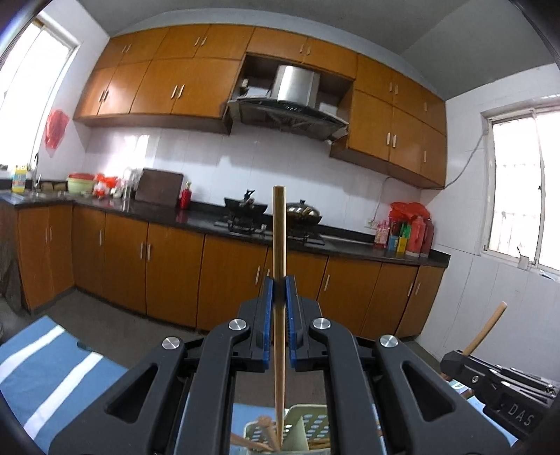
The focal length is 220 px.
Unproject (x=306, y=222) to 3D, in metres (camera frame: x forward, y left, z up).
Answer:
(1.478, -0.185, 0.031)

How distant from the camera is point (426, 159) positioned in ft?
4.973

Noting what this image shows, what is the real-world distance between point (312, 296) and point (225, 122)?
4.422 feet

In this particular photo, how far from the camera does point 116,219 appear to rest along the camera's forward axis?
110.0 centimetres

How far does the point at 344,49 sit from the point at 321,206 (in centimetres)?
144.9

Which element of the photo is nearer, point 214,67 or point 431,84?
point 214,67

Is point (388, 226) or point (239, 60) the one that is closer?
point (239, 60)

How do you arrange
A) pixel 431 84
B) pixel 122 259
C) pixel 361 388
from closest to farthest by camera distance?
1. pixel 361 388
2. pixel 122 259
3. pixel 431 84

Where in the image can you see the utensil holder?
(308,425)

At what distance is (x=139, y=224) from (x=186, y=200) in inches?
21.00

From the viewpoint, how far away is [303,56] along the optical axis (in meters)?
1.293

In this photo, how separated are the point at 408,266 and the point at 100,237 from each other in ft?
7.216

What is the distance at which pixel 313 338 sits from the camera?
0.075 metres

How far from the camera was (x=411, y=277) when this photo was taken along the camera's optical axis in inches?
54.89

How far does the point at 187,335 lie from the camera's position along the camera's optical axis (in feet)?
4.019

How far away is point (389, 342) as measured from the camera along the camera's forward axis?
63 millimetres

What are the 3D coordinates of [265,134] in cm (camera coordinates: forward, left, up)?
(170.3, 11.8, 77.6)

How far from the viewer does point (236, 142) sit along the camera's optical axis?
1.684 meters
